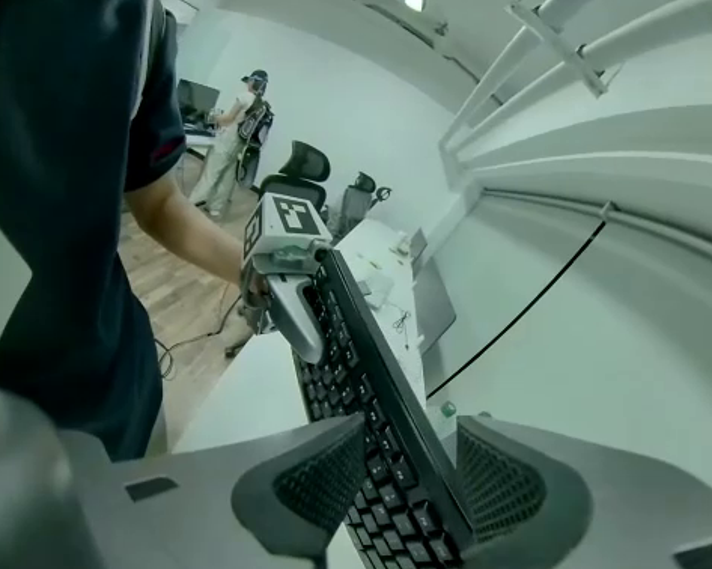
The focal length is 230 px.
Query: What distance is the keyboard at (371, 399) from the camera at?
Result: Around 13.9 cm.
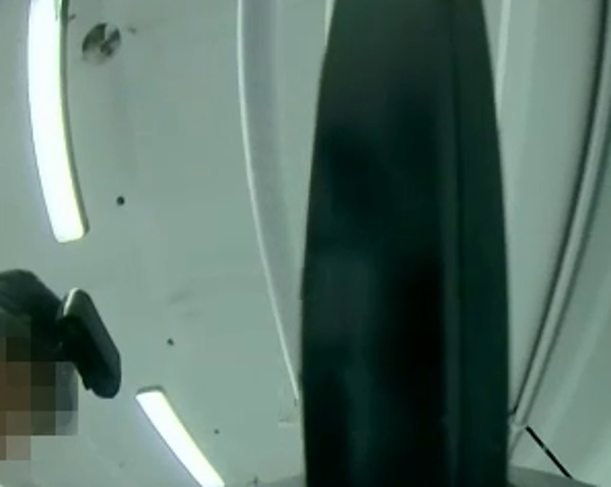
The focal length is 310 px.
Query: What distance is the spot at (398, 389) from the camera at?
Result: Around 4.6 cm.
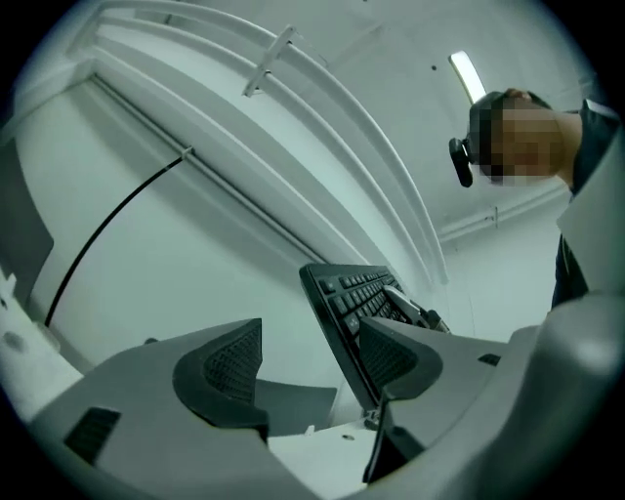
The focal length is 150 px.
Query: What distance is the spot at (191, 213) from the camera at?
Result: Around 61.3 cm.
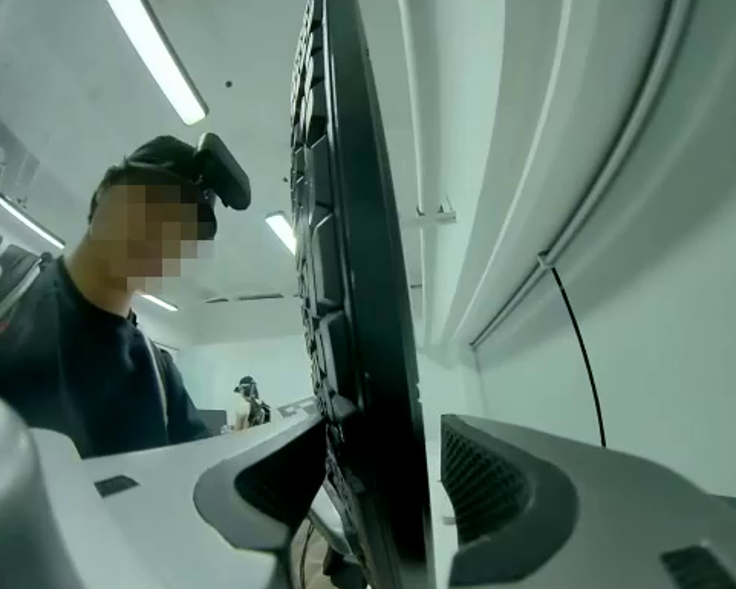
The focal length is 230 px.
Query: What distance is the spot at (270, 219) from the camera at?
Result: Around 211.6 cm.
